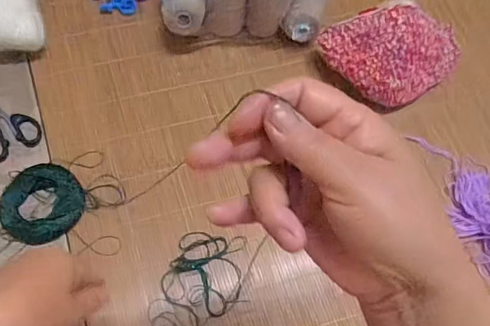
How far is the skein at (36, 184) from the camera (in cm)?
53.3
